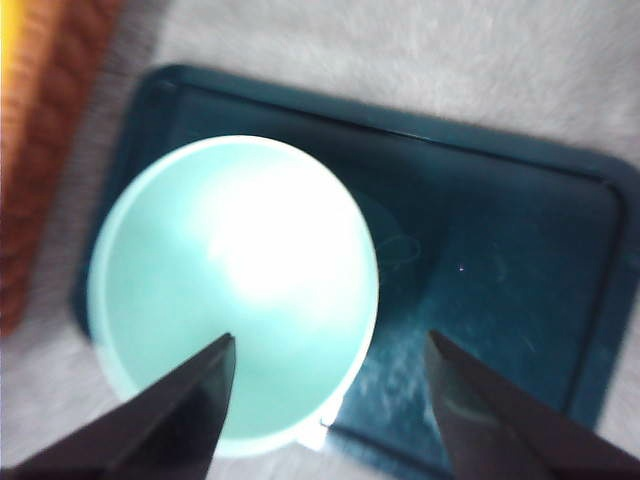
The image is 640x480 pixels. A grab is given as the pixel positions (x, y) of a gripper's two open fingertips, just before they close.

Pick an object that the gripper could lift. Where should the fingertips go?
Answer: [[248, 243], [308, 134]]

